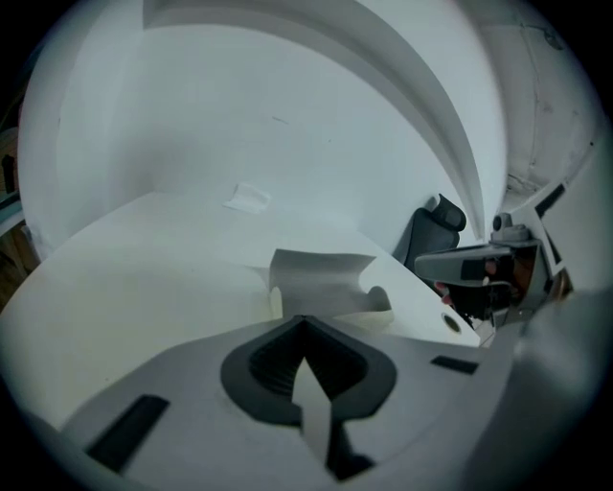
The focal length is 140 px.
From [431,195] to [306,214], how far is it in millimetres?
877

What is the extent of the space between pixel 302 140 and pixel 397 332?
0.537 m

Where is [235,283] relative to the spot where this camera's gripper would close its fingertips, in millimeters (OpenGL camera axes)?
(-99, 4, -61)

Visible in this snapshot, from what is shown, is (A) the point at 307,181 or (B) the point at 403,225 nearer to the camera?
(A) the point at 307,181

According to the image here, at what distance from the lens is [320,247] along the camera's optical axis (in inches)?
13.70

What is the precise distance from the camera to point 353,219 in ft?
2.066

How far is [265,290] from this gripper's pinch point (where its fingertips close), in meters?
0.093

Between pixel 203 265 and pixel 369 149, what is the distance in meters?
0.638

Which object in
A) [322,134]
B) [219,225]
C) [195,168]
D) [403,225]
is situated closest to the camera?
[219,225]

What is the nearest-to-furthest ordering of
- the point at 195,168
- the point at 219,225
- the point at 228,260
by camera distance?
1. the point at 228,260
2. the point at 219,225
3. the point at 195,168

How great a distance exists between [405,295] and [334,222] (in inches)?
15.69

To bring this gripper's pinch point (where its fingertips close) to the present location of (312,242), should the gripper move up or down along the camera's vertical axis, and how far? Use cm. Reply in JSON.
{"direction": "up", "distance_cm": 6.1}

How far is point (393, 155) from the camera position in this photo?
20.67 inches

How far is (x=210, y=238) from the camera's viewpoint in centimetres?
23.3

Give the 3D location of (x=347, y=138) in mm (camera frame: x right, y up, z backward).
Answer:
(145, 378, -436)

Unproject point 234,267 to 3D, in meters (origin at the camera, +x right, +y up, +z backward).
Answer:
(-0.104, -0.032, -0.195)

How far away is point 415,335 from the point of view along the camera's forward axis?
0.584ft

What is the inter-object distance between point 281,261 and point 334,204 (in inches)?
17.32

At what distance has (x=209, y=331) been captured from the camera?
0.108 meters

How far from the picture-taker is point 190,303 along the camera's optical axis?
12.2cm

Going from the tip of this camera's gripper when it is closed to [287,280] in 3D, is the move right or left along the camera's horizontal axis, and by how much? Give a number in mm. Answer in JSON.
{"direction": "left", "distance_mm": 33}

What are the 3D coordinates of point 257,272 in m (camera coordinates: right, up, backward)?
(-0.071, -0.041, -0.202)

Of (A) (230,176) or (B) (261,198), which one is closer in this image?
(A) (230,176)

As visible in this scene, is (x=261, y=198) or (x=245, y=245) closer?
(x=245, y=245)

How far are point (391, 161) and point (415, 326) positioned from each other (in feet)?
2.117

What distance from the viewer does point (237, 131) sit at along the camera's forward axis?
0.329 m

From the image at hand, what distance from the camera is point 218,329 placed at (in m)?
0.113
